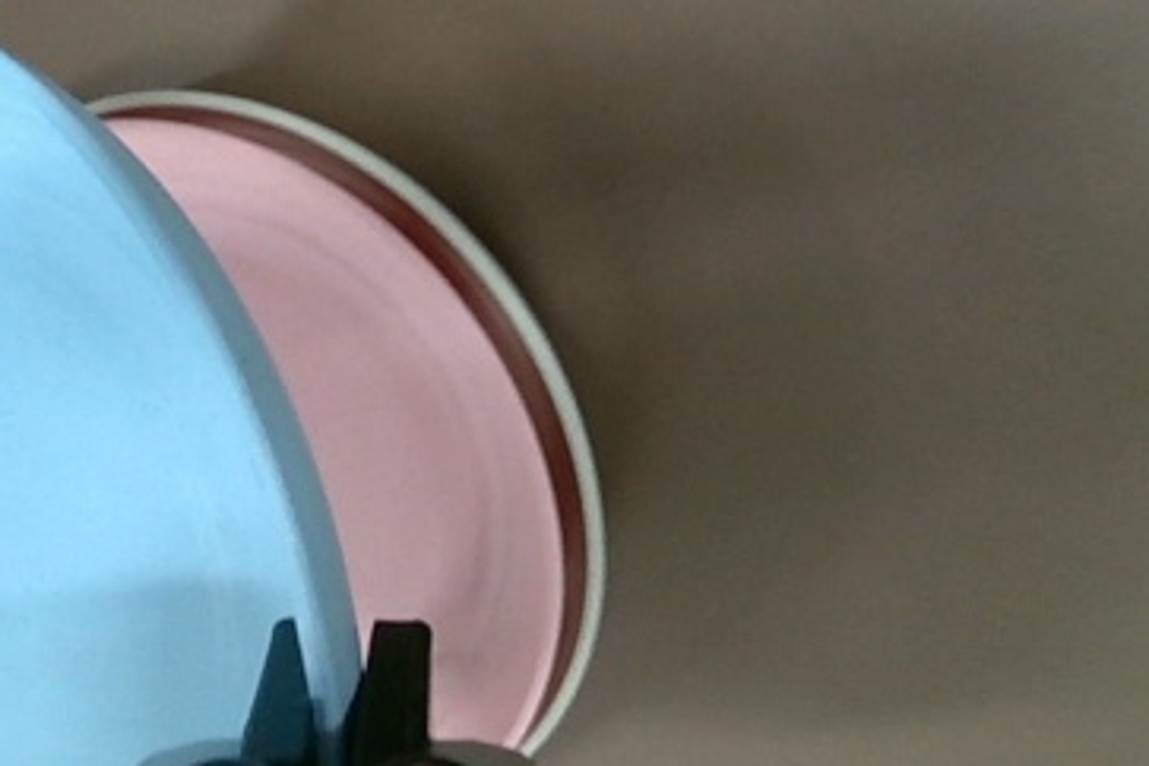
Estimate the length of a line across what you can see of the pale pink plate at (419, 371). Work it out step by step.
Real size ≈ 14.9 cm
Edge pixels: (258, 106), (568, 704)
Apparent size = √((568 - 258)² + (704 - 106)²) = 674 px
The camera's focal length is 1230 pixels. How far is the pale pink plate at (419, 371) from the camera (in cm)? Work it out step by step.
Depth = focal length · real size / apparent size = 1230 · 14.9 / 674 = 27.2 cm
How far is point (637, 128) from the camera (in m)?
0.266
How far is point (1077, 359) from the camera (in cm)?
24.3
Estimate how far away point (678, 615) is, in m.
0.294
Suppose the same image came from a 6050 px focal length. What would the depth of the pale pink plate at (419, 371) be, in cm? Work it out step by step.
Depth = focal length · real size / apparent size = 6050 · 14.9 / 674 = 133.7 cm
